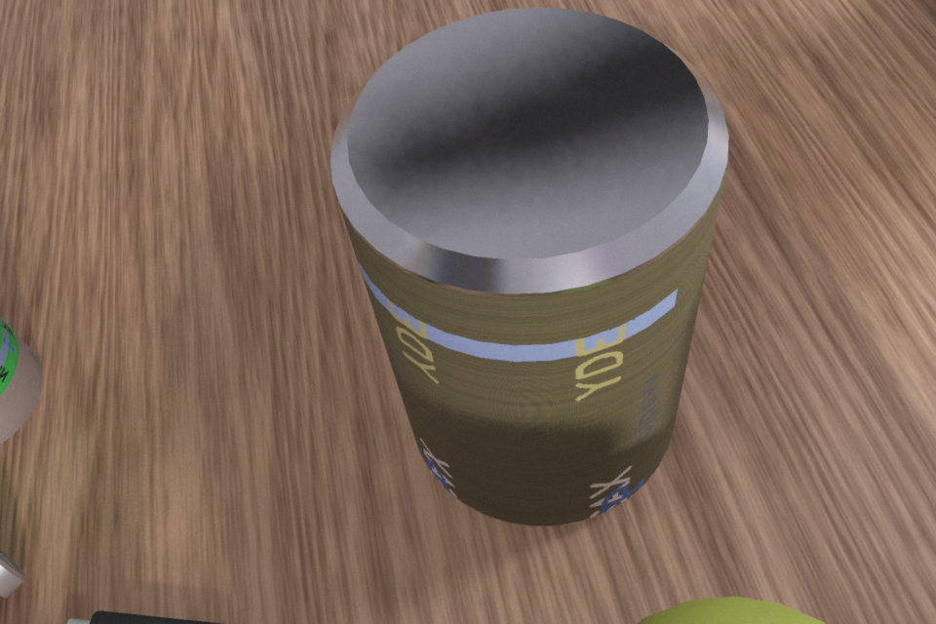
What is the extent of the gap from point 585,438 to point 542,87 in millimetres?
74

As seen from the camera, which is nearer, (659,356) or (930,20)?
(659,356)

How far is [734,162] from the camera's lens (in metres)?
0.296

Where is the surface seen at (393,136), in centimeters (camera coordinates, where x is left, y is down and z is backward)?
(1.4, -3.2, -16.1)

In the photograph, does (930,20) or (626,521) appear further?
(930,20)

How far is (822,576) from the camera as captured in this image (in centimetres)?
21.5

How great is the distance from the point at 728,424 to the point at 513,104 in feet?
0.403

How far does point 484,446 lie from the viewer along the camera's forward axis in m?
0.192

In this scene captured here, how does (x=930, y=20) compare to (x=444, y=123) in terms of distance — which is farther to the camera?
(x=930, y=20)

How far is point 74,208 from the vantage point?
31.5cm

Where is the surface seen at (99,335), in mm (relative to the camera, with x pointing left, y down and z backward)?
(119, 8, -280)

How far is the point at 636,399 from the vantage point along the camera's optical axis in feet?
0.597

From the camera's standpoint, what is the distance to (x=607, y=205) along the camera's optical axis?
5.74 inches

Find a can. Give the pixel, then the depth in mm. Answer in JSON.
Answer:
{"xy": [535, 250], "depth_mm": 142}

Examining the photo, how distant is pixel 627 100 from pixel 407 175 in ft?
0.141

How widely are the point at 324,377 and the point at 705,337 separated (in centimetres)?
11.4

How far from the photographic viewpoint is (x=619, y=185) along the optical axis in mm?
148

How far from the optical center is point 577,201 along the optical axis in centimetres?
14.7
